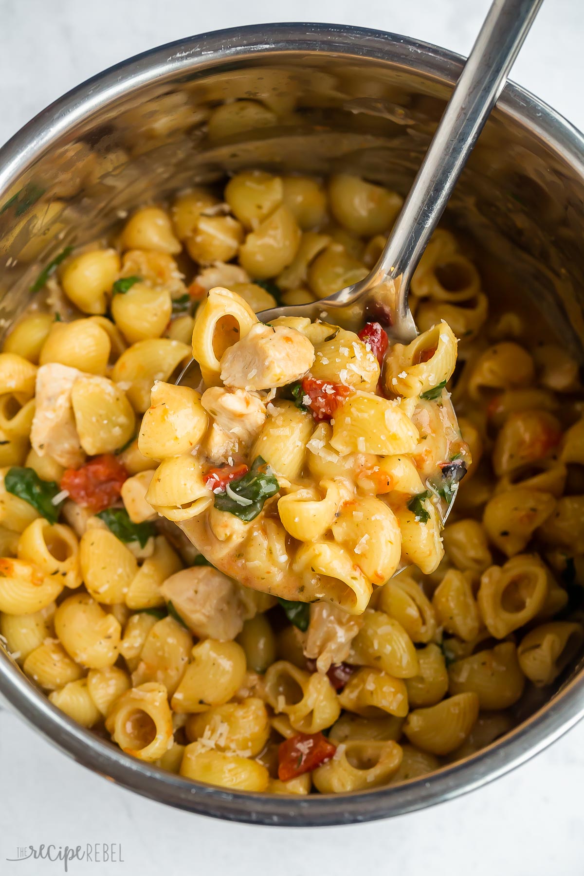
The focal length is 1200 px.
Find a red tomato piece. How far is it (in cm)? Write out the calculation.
Pixel: (96, 483)
Opposite edges: (68, 492), (126, 471)
Apparent size = √((126 - 68)² + (492 - 471)²) = 62 px
True size ≈ 2.6 cm
Depth = focal length · true size / apparent size = 1200 · 2.6 / 62 = 50.3 cm
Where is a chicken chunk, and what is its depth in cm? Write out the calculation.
Pixel: (56, 416)
Opposite edges: (52, 363), (61, 464)
Apparent size = √((61 - 52)² + (464 - 363)²) = 101 px
True size ≈ 4.3 cm
Depth = focal length · true size / apparent size = 1200 · 4.3 / 101 = 51.1 cm
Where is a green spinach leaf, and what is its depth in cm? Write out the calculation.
Pixel: (248, 491)
Opposite edges: (219, 510), (271, 470)
Apparent size = √((271 - 219)² + (510 - 470)²) = 66 px
True size ≈ 2.4 cm
Depth = focal length · true size / apparent size = 1200 · 2.4 / 66 = 43.6 cm
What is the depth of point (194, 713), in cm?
50.8
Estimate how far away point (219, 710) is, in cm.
49.7
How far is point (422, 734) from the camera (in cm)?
49.4
